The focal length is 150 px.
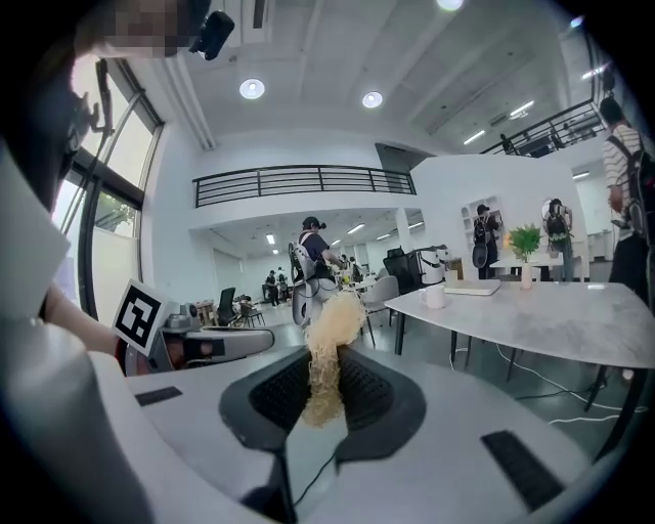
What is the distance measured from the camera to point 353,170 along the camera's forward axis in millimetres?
3720

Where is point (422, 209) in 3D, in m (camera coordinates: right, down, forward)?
(2.726, -1.671, 3.919)

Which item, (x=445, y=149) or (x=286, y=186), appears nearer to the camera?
(x=286, y=186)

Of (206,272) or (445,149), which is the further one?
(445,149)

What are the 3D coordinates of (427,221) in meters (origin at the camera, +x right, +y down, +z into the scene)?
(2.806, -1.285, 3.840)

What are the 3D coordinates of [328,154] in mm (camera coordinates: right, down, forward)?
(7, -2991, 3561)

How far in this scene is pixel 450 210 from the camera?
3.111 metres

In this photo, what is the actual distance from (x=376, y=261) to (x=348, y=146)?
384.4 centimetres

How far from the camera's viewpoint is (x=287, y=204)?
321.1cm

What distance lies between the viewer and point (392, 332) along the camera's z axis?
6.305 feet

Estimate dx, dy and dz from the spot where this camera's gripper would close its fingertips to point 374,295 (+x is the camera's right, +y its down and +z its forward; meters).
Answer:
(0.513, 0.256, 1.534)

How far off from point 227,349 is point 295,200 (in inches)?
139.58

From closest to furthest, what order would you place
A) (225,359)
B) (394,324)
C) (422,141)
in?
(225,359), (394,324), (422,141)

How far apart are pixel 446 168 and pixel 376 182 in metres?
1.907

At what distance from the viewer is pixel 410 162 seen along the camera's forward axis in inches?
170.52

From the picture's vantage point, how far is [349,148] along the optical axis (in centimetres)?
373.6

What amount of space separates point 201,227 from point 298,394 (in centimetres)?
391.1

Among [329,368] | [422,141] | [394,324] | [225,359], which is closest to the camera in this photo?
[329,368]

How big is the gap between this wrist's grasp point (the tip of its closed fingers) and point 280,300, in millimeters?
5353

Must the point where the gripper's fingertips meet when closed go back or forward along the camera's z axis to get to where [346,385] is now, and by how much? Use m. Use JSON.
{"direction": "back", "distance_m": 0.021}

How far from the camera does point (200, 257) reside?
2920mm

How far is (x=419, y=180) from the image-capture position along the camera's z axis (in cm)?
378.1

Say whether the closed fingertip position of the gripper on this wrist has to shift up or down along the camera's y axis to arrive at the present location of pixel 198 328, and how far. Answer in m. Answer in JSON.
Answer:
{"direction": "down", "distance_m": 0.028}

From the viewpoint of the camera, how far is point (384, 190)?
12.939 feet

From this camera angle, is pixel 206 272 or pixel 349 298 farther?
pixel 206 272

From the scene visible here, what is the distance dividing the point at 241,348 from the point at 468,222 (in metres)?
4.352

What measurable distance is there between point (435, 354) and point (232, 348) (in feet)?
5.813
